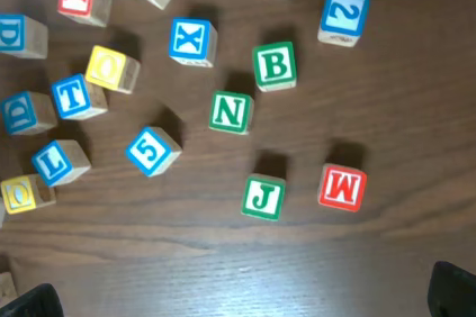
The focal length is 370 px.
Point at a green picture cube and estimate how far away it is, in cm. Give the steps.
Position in the image: (275, 63)
Edges: (272, 44), (278, 89)
Size in pixels = √((278 - 272)² + (89 - 44)²) = 45 px
True size ≈ 3.3 cm
Depth = focal length × true size / size in pixels = 370 × 3.3 / 45 = 27.1 cm
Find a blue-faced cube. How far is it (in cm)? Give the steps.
Position in the image: (154, 150)
Edges: (137, 135), (168, 166)
Size in pixels = √((168 - 137)² + (166 - 135)²) = 44 px
True size ≈ 3.5 cm
Depth = focal length × true size / size in pixels = 370 × 3.5 / 44 = 29.4 cm
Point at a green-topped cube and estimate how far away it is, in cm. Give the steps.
Position in the image: (232, 105)
Edges: (212, 109), (251, 116)
Size in pixels = √((251 - 212)² + (116 - 109)²) = 40 px
True size ≈ 3.1 cm
Depth = focal length × true size / size in pixels = 370 × 3.1 / 40 = 28.7 cm
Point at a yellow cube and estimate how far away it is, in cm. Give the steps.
Position in the image: (27, 193)
Edges: (24, 175), (32, 209)
Size in pixels = √((32 - 24)² + (209 - 175)²) = 35 px
True size ≈ 3.0 cm
Depth = focal length × true size / size in pixels = 370 × 3.0 / 35 = 31.7 cm
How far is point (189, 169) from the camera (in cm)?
32.2
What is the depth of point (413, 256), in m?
0.297
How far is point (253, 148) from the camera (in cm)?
31.2
